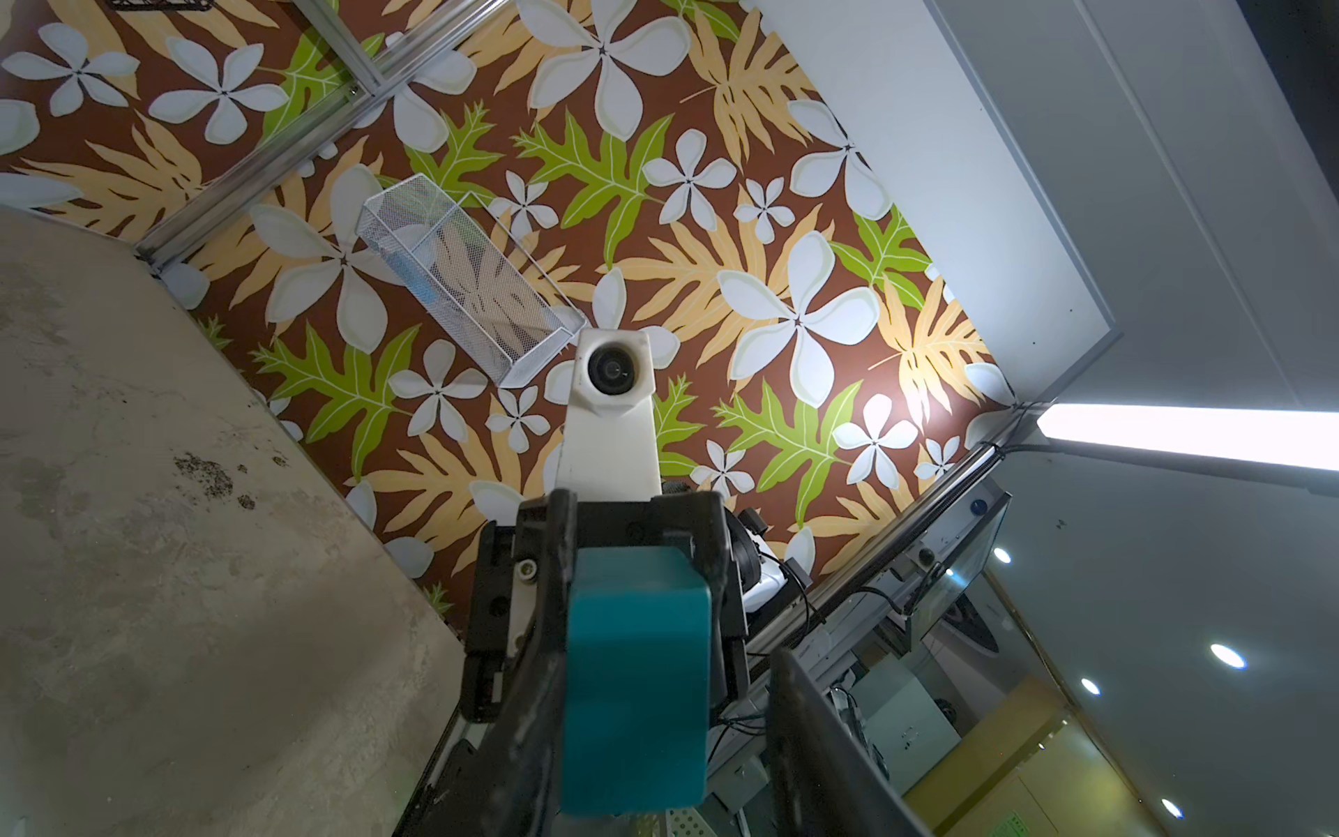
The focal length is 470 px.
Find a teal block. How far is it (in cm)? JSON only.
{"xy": [639, 617], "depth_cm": 8.8}
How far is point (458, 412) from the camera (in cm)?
74.0
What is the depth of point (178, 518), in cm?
44.0
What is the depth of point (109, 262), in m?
0.574
